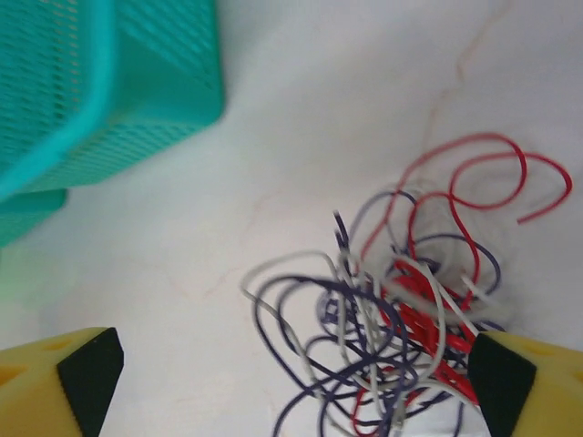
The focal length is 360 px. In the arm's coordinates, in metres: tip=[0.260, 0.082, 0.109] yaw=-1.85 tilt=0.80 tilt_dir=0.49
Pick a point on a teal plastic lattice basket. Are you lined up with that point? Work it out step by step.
Teal plastic lattice basket: at (107, 81)
Going straight down, the gripper lands at: (400, 304)
Error right in the picture ≈ -0.100 m
Error up in the picture ≈ 0.099 m
Picture right, in the arm's axes = (cos(yaw), sin(yaw)) = (cos(-1.85), sin(-1.85)) = (-0.276, -0.961)
Picture up, in the arm's axes = (-sin(yaw), cos(yaw)) = (0.961, -0.276)
Move = error right · picture right + error up · picture up = -0.100 · (-0.276, -0.961) + 0.099 · (0.961, -0.276) = (0.123, 0.069) m
New position = tip + move = (0.260, 0.082) + (0.123, 0.069) = (0.383, 0.151) m
Distance to move = √(0.123² + 0.069²) = 0.141 m
Lined up (within 0.02 m)? 0.141 ≥ 0.02, so no
